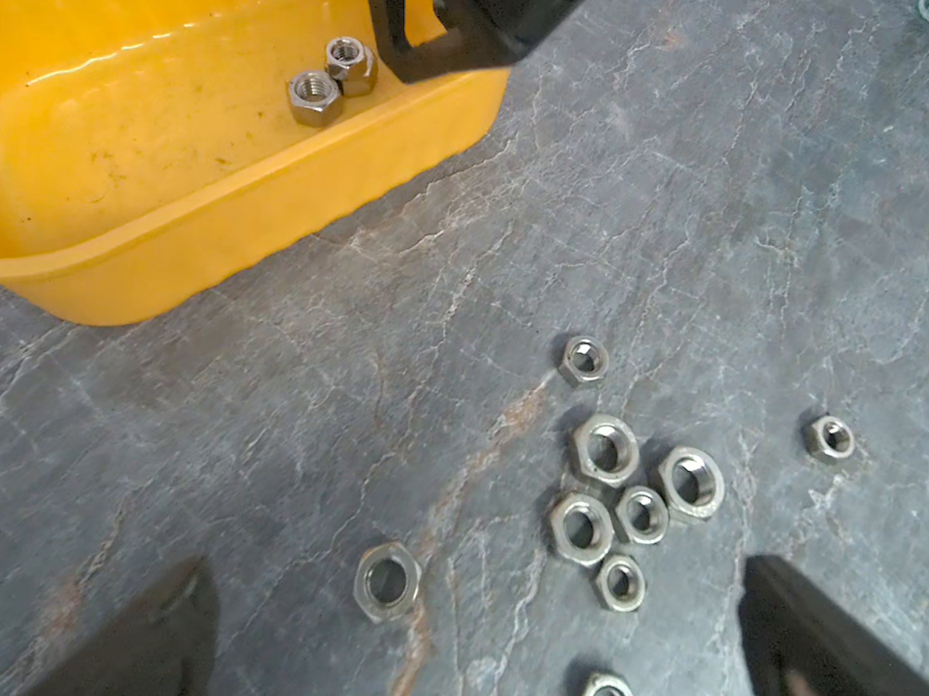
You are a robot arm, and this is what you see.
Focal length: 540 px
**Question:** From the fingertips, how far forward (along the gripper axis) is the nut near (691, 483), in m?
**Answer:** 0.093 meters.

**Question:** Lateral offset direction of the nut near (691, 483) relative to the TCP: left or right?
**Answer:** Right.

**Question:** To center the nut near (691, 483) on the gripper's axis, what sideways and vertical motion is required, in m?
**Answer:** Right by 0.087 meters / down by 0.076 meters.

